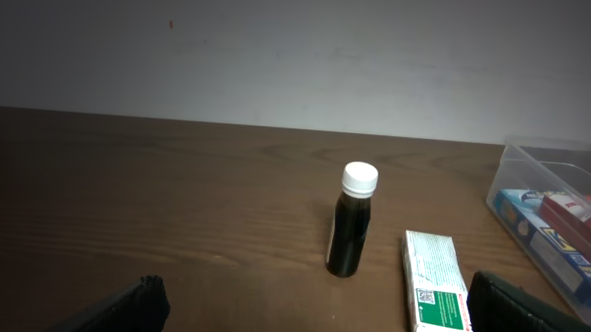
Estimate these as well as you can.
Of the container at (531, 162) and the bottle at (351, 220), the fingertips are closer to the bottle.
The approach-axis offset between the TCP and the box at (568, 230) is 18.6 centimetres.
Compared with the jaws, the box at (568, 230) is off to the right.
